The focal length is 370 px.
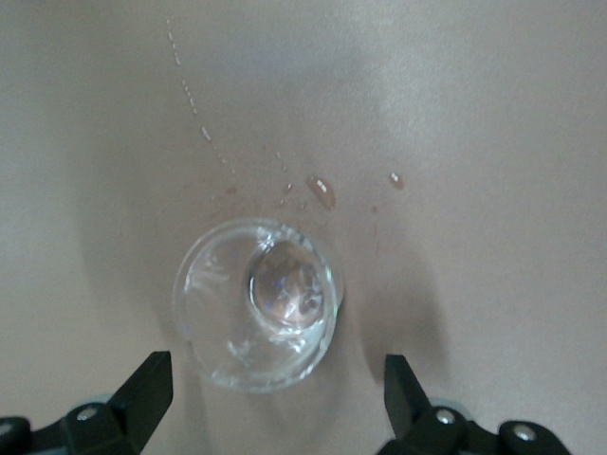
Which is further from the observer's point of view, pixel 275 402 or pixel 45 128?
pixel 45 128

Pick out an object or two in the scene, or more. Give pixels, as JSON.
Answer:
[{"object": "clear glass", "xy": [255, 303]}]

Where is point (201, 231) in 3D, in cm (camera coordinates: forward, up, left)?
(16.9, -0.1, 4.8)

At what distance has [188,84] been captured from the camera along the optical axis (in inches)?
6.82

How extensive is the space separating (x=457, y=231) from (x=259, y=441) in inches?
4.90

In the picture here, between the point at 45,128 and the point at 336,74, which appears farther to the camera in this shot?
the point at 45,128

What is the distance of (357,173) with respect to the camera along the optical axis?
158 millimetres

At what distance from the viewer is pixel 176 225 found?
0.171 m

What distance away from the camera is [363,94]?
15.9cm

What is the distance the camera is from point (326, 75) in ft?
0.532

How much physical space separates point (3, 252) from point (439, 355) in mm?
218

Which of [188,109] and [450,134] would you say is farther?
[188,109]

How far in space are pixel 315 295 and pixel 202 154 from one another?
83mm

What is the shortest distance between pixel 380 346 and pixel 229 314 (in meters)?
0.067

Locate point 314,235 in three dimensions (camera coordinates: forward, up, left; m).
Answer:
(0.160, -0.003, -0.004)

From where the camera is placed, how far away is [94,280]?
178 mm

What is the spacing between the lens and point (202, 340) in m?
0.167

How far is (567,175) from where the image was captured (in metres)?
0.144
